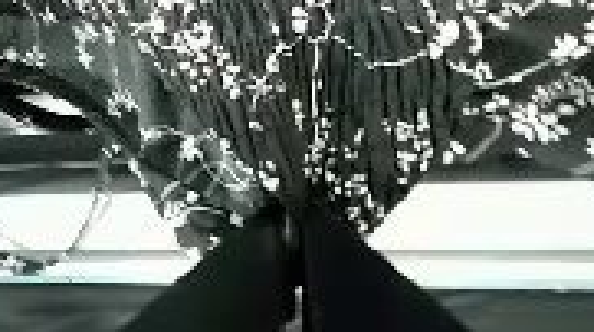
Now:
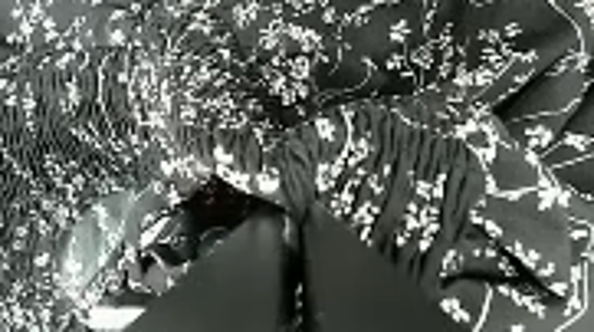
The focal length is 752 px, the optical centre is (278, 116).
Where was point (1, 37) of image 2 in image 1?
out of view
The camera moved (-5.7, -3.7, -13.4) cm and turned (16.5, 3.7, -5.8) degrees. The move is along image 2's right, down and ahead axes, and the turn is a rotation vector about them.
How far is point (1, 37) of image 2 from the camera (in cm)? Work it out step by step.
In image 1: out of view, so can't triangulate
Depth by eye ≈ 34.6 cm
